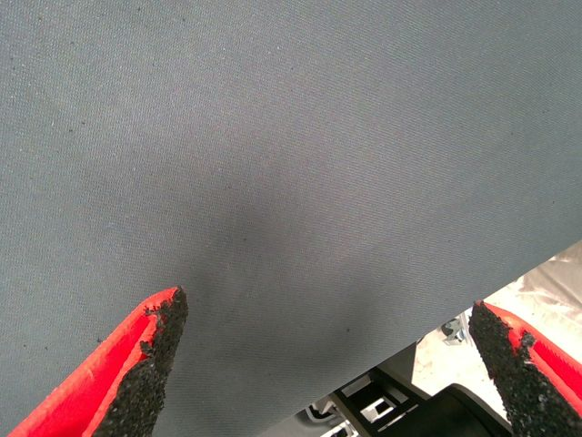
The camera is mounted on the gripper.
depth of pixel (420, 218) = 181 mm
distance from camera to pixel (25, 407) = 135 mm
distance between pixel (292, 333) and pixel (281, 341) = 6 mm
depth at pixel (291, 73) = 148 mm
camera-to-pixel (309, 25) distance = 148 mm
